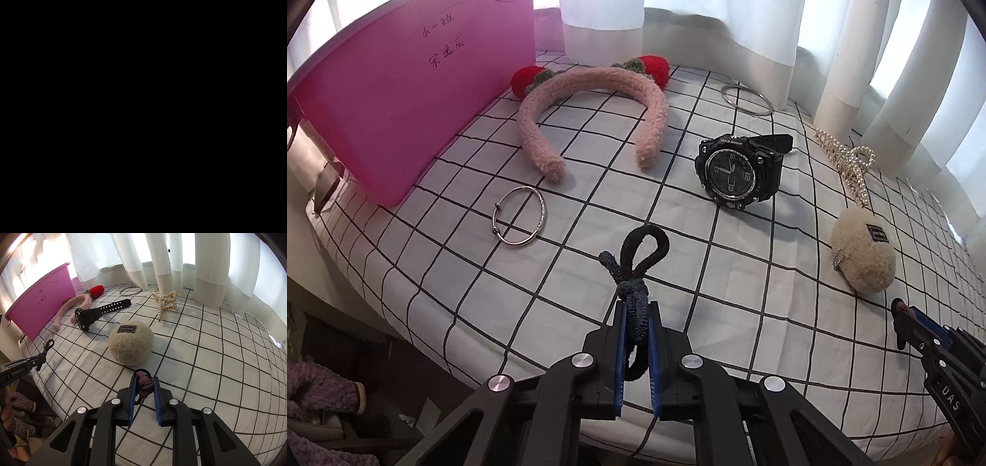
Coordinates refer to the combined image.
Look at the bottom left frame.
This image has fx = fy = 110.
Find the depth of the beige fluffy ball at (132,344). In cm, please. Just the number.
13.6

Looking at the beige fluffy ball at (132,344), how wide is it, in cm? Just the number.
6.5

